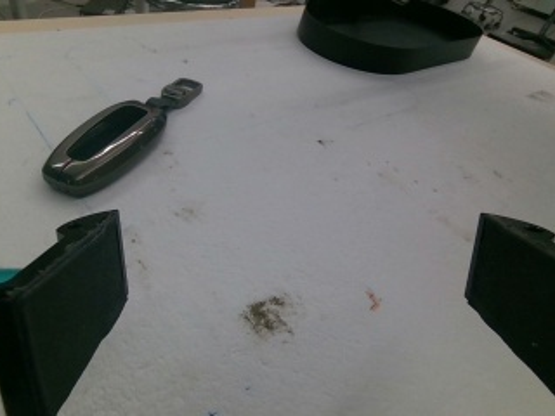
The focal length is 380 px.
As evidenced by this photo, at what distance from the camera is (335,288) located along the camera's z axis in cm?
19.0

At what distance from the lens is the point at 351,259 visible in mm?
206

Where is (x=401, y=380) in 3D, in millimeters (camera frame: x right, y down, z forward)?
(52, 73, 161)

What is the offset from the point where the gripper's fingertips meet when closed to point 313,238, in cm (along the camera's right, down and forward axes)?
(1.5, 1.1, 9.9)

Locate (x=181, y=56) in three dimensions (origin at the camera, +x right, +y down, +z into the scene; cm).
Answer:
(-9.1, -14.3, 34.8)

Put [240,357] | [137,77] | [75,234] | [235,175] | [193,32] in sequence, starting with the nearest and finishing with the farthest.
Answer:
[75,234] → [240,357] → [235,175] → [137,77] → [193,32]

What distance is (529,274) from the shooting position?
3.27 inches

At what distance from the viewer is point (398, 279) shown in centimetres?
20.2

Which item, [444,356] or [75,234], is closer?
[75,234]

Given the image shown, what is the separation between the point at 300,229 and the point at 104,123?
13.3cm

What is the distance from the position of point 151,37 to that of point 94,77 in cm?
10.4

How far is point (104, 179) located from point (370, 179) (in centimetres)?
17.1

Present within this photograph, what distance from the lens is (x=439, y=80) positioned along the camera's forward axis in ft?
1.44

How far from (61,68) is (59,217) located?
171mm

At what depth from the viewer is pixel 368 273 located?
0.661ft

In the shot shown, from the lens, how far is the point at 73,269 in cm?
6.8

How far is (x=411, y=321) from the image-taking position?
0.606 feet

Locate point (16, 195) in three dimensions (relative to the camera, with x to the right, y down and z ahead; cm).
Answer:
(-13.7, -0.7, 18.8)

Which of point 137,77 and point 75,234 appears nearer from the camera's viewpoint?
point 75,234

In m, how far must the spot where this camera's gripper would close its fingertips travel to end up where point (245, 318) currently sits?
0.07

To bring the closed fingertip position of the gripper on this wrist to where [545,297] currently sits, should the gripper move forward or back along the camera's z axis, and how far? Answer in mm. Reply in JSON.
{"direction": "back", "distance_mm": 34}

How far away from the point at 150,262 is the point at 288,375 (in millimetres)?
81

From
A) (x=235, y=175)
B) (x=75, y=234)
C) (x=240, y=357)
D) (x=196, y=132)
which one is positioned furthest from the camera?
(x=196, y=132)

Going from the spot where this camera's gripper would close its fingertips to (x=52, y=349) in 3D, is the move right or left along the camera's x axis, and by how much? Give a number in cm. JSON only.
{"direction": "left", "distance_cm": 4.2}

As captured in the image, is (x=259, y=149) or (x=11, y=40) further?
(x=11, y=40)

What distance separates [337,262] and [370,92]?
23.2 centimetres

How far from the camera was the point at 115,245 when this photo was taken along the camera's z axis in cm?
8.6
